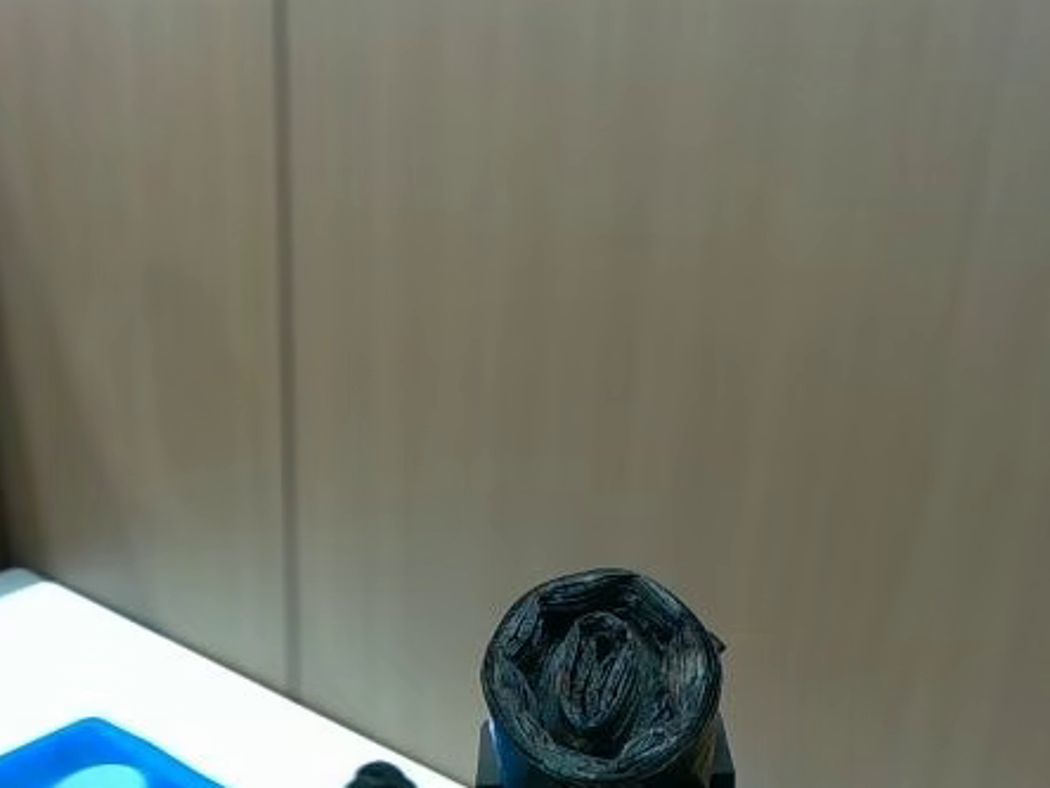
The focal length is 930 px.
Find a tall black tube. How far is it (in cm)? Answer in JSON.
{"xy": [601, 670], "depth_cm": 13.2}
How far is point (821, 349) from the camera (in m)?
0.45
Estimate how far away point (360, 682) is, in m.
0.69
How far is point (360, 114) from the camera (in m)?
0.57
